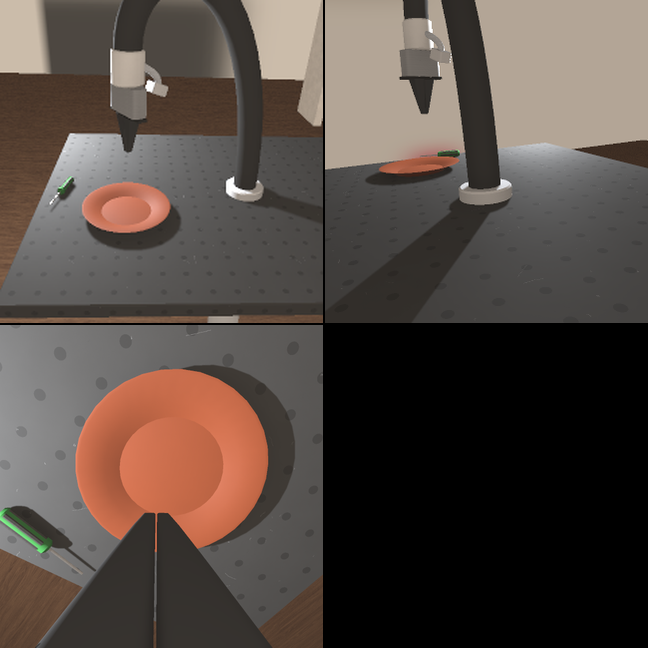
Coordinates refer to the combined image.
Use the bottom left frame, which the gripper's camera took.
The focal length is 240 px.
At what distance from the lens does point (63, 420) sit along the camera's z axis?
240mm

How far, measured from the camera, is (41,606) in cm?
150.5

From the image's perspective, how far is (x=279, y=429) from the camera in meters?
0.25

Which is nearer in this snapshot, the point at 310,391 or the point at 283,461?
the point at 310,391

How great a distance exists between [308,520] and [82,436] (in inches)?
10.84

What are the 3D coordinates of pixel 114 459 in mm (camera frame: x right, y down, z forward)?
(-48, -28, 250)

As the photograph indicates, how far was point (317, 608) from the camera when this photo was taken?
1597 millimetres

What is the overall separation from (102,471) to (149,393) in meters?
0.09

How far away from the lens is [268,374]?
0.755ft

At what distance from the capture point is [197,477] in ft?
0.86

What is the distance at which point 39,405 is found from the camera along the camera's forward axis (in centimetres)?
23.4

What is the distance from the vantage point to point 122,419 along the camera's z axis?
23.1 centimetres

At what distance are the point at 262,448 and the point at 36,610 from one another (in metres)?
1.74

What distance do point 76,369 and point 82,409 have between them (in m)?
0.04

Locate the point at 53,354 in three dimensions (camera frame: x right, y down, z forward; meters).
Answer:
(-0.096, -0.118, 0.217)

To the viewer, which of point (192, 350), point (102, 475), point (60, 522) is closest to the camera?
point (192, 350)

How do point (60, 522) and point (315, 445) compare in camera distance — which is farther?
point (60, 522)

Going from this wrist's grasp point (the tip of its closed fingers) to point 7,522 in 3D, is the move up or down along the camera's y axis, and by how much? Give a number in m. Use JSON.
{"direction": "down", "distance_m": 0.020}

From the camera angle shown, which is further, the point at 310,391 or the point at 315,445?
the point at 315,445

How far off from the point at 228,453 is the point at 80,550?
0.685ft

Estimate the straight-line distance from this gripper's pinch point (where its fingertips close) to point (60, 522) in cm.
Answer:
19.4

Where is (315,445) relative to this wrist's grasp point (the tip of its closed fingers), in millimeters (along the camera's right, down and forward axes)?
(166, -62, 129)

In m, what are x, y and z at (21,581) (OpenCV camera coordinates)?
(-0.818, 0.558, 1.424)

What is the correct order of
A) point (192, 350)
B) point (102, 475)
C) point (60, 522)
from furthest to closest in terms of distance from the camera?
point (60, 522), point (102, 475), point (192, 350)

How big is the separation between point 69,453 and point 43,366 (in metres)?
0.08

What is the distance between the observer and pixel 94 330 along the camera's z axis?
0.21 meters

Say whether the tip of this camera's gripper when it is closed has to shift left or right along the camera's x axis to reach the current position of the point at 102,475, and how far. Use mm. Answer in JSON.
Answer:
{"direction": "left", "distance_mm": 58}
